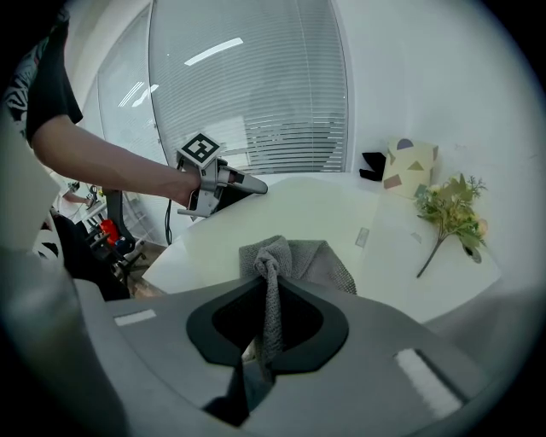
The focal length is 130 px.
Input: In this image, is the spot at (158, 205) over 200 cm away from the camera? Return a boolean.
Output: false
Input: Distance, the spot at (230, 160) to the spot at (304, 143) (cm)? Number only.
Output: 40.5
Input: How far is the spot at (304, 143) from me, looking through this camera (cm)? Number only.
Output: 55.5
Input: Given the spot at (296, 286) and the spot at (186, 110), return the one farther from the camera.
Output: spot at (186, 110)
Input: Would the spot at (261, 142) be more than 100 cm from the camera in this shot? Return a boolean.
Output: false
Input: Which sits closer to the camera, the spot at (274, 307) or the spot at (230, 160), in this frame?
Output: spot at (274, 307)
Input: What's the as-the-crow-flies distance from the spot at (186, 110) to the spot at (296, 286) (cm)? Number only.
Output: 92.3
